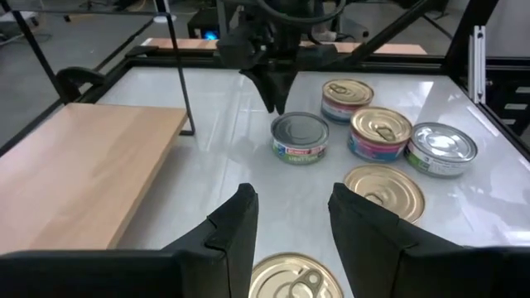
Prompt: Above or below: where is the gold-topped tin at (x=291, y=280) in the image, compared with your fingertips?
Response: below

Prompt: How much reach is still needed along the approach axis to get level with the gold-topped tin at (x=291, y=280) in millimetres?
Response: 78

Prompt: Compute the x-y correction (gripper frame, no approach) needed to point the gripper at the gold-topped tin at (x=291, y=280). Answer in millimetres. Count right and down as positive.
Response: (10, 123)

